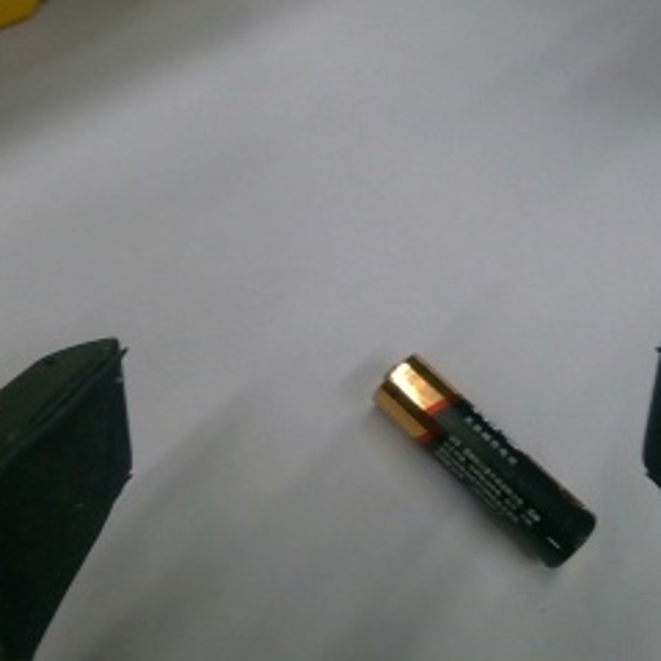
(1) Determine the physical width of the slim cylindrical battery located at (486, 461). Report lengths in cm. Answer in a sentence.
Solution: The span of the slim cylindrical battery located at (486, 461) from edge to edge is 1.3 centimetres.
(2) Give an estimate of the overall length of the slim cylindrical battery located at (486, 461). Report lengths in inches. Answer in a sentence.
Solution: The object referred to as the slim cylindrical battery located at (486, 461) is roughly 2.0 inches long.
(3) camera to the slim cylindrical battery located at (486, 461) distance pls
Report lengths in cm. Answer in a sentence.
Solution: The depth of the slim cylindrical battery located at (486, 461) is 12.1 centimetres.
